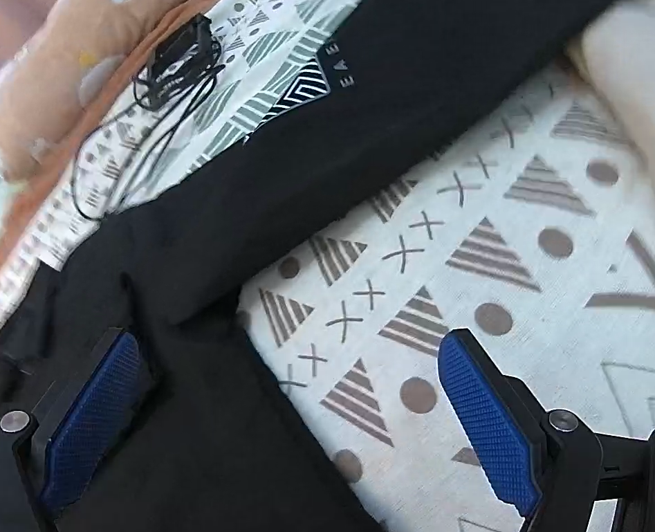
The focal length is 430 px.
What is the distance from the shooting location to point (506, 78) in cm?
23.0

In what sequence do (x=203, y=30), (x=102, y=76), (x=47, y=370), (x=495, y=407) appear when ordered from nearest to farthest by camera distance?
(x=495, y=407) < (x=47, y=370) < (x=203, y=30) < (x=102, y=76)

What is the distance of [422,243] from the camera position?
0.739 ft

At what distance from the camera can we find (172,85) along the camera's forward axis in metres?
0.50

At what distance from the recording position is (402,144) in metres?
0.25

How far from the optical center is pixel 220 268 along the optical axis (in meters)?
0.29

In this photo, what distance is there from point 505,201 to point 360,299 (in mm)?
90

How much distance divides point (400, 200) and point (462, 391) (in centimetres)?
15.6

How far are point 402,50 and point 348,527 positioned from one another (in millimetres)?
281

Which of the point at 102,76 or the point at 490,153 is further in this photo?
the point at 102,76

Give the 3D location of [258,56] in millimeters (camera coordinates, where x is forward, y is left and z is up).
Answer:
(436, 72, 224)

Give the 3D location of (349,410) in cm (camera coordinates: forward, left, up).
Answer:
(20.7, -1.1, -7.0)

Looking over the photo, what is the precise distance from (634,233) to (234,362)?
0.23m

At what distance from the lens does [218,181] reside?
1.063 feet

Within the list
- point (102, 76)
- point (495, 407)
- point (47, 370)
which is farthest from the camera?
point (102, 76)

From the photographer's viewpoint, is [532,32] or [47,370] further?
[47,370]

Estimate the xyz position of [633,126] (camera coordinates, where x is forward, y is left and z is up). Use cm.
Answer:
(17.8, -15.7, 6.5)

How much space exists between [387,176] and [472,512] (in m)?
0.18

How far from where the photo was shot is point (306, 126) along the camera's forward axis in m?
0.29

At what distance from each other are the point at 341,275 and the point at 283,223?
5.8 cm

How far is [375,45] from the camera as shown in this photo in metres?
0.28

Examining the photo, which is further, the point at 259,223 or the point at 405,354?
the point at 259,223

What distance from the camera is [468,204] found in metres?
0.22
